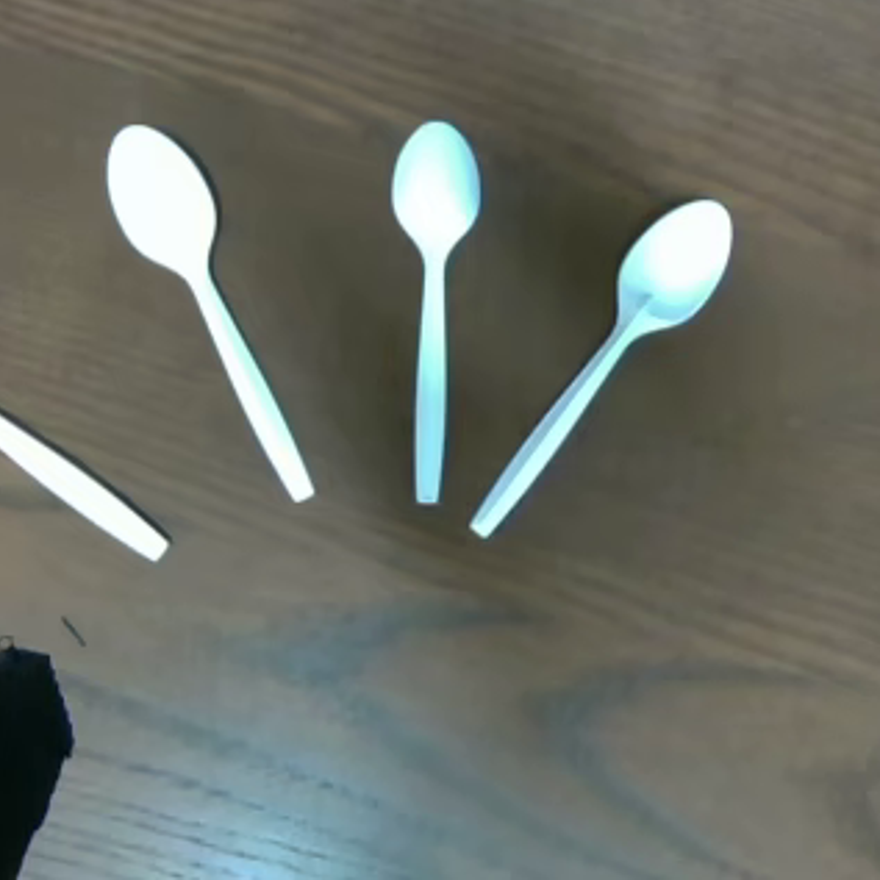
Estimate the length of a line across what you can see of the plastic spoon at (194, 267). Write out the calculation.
Real size ≈ 17.0 cm
Endpoints: (125, 128), (308, 495)
Size in pixels = sqrt((308 - 125)^2 + (495 - 128)^2) = 410 px
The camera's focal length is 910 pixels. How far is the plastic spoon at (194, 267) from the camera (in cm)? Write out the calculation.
Distance = focal length * real size / size in pixels = 910 * 17.0 / 410 = 37.7 cm
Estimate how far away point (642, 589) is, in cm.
34.6
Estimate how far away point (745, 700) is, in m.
0.337
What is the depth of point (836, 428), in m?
0.370
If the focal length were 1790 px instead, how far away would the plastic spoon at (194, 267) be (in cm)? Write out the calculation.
Distance = focal length * real size / size in pixels = 1790 * 17.0 / 410 = 74.2 cm
